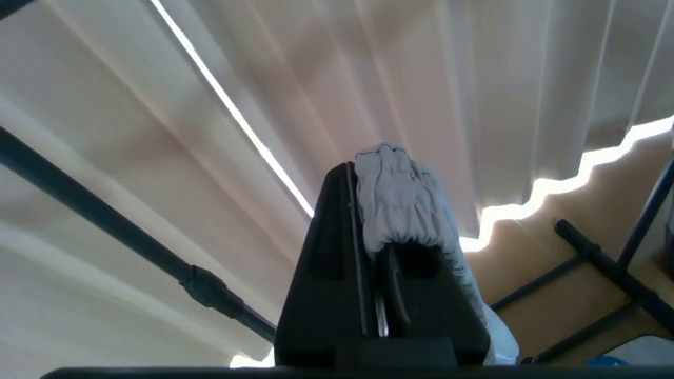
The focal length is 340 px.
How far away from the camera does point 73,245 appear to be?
0.611 metres

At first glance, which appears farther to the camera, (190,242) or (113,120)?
(190,242)

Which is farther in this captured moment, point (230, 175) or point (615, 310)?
point (615, 310)

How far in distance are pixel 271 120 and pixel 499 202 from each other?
820mm

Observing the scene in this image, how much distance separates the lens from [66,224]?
1.912 ft

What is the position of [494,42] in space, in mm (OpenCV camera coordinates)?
(307, -279, 652)

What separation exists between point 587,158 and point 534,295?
0.476 meters

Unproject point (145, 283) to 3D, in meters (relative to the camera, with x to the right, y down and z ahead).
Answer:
(-0.404, 0.205, 0.738)

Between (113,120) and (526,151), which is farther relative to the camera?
(526,151)

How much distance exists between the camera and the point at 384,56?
59.6cm

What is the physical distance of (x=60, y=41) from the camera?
1.378 feet

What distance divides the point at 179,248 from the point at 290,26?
48.3cm

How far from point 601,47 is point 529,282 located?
0.664m

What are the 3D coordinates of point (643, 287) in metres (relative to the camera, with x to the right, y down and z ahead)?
(0.831, 0.266, 0.911)

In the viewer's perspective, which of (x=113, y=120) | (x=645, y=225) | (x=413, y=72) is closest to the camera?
(x=113, y=120)

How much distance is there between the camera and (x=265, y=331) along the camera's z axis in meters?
0.480

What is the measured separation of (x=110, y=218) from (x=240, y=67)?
324 mm

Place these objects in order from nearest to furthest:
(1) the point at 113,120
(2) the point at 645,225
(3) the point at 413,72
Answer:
(1) the point at 113,120, (3) the point at 413,72, (2) the point at 645,225

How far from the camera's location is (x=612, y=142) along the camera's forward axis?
105.0 cm

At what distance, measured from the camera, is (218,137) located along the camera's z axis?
59.2 cm

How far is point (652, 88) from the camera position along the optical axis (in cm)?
91.5

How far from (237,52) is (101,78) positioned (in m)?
0.186

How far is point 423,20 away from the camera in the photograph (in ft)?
1.882
